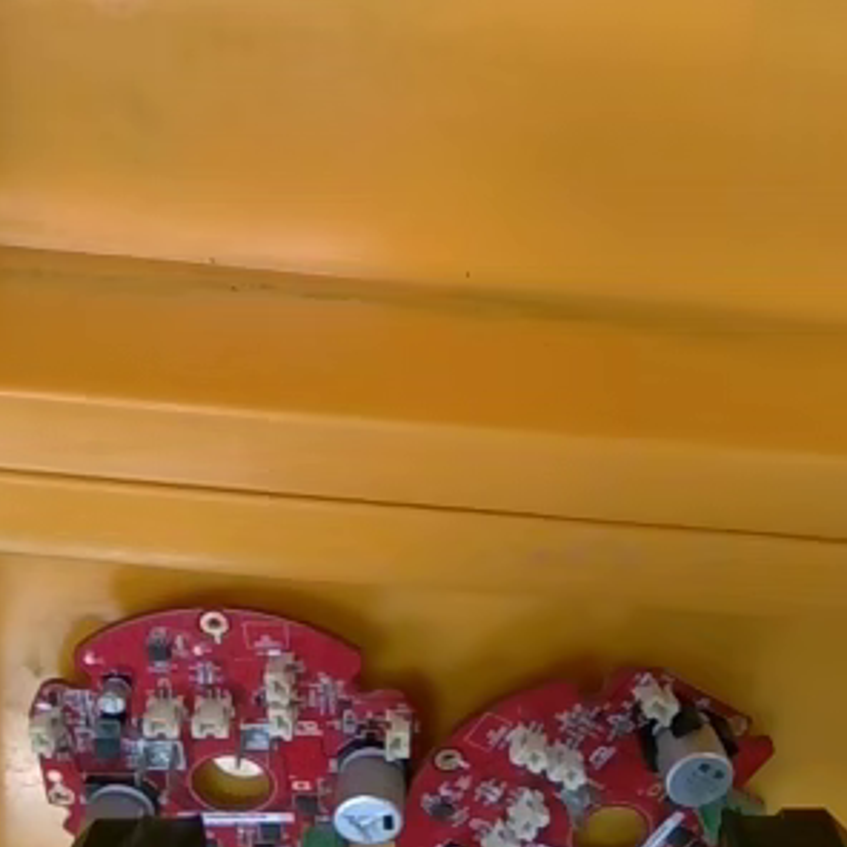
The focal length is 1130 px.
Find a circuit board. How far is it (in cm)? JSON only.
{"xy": [256, 731], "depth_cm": 26.2}
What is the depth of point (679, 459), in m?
0.187
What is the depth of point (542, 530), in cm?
19.1
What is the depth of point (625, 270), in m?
0.243
